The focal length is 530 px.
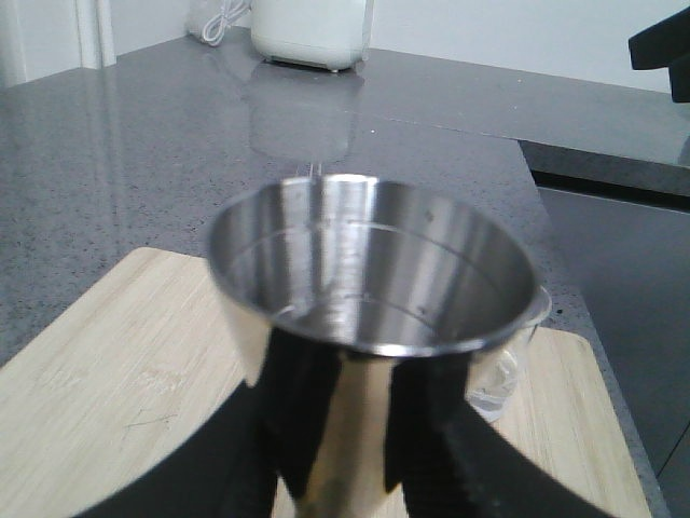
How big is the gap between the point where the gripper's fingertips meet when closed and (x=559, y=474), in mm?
153

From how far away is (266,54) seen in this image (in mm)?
945

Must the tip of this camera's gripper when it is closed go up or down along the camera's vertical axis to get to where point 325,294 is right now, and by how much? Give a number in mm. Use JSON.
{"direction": "up", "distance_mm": 21}

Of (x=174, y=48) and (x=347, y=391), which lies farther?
(x=174, y=48)

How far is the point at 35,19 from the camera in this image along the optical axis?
2.200ft

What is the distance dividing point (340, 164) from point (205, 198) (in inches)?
6.41

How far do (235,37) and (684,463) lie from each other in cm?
118.4

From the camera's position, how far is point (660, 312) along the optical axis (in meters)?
0.816

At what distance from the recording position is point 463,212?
0.100 meters

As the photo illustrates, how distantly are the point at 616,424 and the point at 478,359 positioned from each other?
228 millimetres

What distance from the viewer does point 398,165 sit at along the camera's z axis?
1.901ft

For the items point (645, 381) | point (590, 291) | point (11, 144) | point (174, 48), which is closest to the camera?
point (11, 144)

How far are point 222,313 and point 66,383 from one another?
8.1 centimetres

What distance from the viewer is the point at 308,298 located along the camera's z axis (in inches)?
4.26

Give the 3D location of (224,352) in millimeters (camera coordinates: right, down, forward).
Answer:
(-59, 56, 262)

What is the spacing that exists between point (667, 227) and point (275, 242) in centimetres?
80.8

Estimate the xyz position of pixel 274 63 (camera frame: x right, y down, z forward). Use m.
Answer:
(-0.129, -0.316, 0.968)

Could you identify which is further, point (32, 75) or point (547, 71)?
point (547, 71)

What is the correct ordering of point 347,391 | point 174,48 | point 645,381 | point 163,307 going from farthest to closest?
point 174,48 > point 645,381 > point 163,307 > point 347,391

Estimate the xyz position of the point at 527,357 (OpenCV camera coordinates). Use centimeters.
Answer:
(9.7, 6.4, 28.4)

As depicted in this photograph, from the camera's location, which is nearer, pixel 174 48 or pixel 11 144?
pixel 11 144

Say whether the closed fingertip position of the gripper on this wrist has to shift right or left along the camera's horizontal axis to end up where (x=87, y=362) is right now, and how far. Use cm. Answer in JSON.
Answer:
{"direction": "left", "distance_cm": 11.7}

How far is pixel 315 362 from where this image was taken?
61mm

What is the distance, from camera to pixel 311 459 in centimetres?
7.9

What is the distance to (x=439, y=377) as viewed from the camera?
0.064 m

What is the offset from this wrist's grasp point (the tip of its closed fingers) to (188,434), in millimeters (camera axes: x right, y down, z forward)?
(-64, 47, 101)

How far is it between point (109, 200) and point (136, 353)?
0.212 meters
